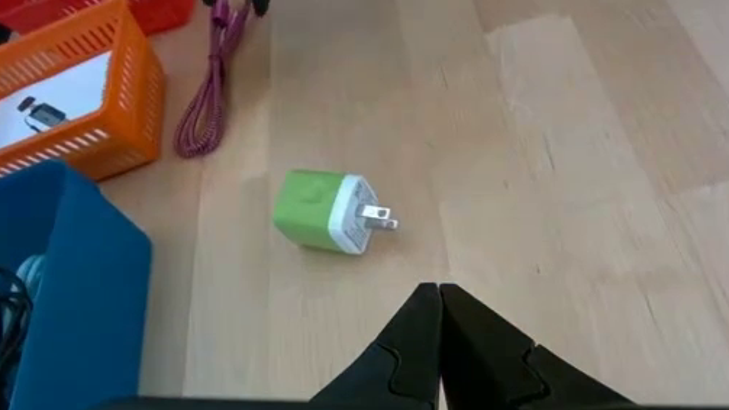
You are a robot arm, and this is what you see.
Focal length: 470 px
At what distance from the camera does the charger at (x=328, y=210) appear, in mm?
214 mm
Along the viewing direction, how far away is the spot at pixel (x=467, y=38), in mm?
283 mm
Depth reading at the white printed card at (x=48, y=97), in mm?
339 mm
